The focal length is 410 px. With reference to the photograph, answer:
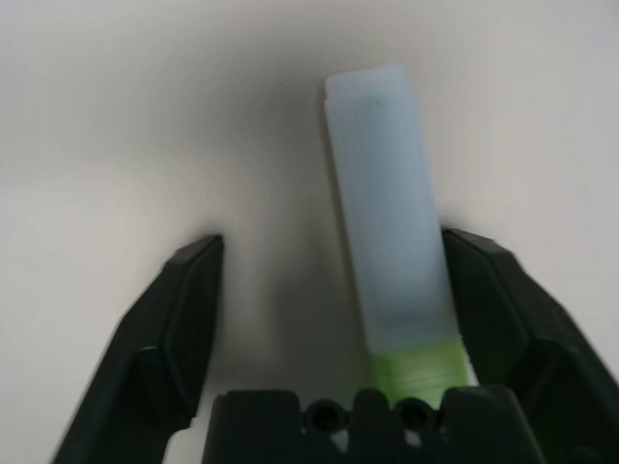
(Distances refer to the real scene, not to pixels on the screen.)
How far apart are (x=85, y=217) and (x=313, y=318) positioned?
0.075 metres

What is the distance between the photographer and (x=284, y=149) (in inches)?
4.66

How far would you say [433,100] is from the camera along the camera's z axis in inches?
4.69

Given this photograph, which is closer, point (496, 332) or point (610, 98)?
point (496, 332)

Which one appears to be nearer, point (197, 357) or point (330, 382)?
point (197, 357)

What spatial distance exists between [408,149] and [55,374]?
0.123m

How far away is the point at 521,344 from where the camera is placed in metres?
0.080

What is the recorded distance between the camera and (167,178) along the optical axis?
11.9 cm

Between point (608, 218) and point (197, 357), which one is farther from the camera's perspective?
point (608, 218)

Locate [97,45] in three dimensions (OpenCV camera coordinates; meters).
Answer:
(-0.063, -0.055, 0.119)

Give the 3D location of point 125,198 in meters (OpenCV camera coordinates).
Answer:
(-0.055, -0.010, 0.119)

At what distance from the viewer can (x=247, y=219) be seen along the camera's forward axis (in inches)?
4.68

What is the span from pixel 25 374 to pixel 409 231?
121mm

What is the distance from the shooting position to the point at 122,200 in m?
0.119

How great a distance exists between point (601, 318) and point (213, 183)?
0.401 ft

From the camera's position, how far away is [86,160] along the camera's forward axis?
119 millimetres

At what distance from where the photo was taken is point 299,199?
0.119 metres

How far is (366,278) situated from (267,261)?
2.9 cm

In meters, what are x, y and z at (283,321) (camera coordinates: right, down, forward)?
(-0.008, 0.026, 0.120)

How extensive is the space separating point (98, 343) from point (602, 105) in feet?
0.545

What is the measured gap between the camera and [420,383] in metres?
0.113
